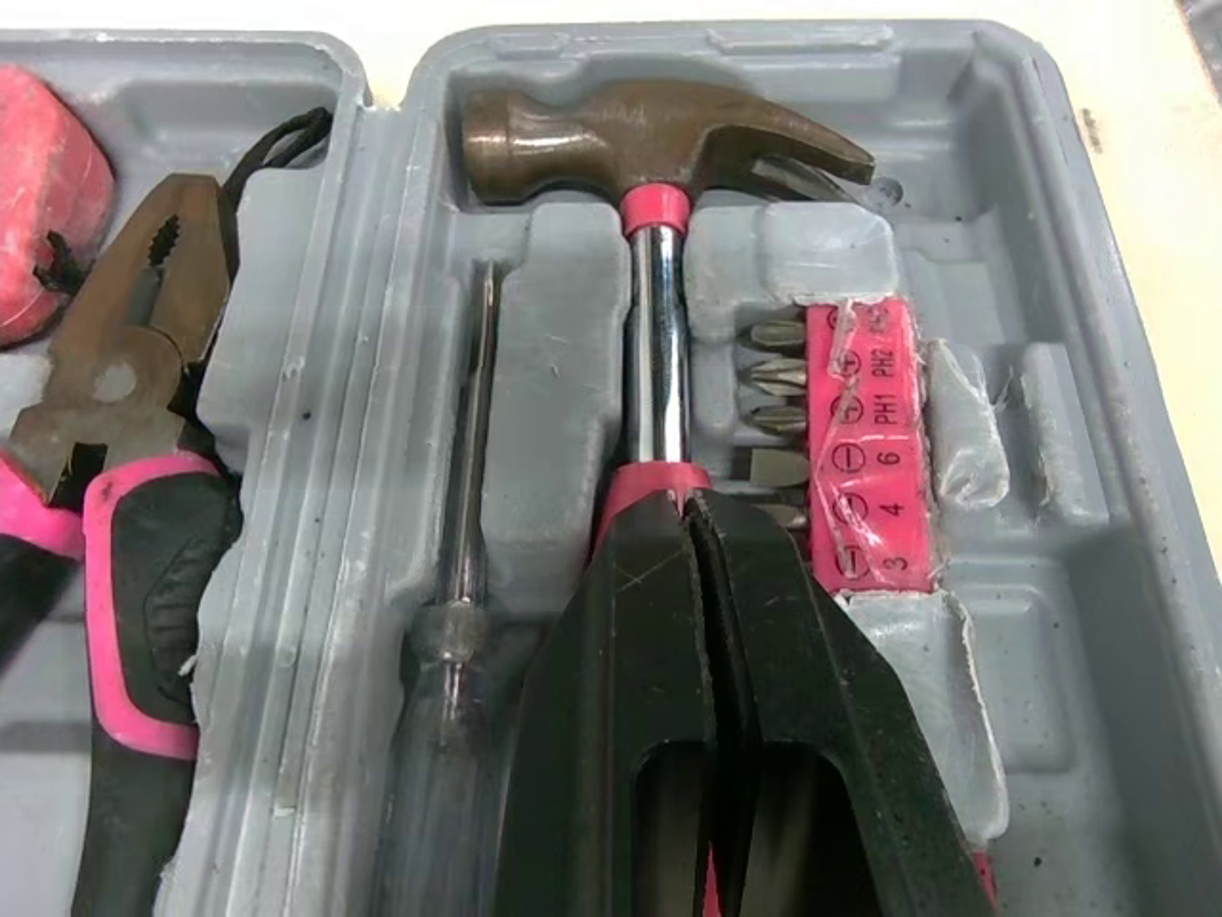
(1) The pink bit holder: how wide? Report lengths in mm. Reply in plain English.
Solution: The span of the pink bit holder from edge to edge is 16 mm.
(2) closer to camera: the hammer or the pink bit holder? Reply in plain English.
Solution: Of the hammer and the pink bit holder, the lower depth value goes to the pink bit holder.
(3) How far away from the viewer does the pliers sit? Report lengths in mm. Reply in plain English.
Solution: From the viewpoint of this photo, the pliers is 119 mm away.
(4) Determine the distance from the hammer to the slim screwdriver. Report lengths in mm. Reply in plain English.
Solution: Going straight from the hammer to the slim screwdriver covers 66 mm.
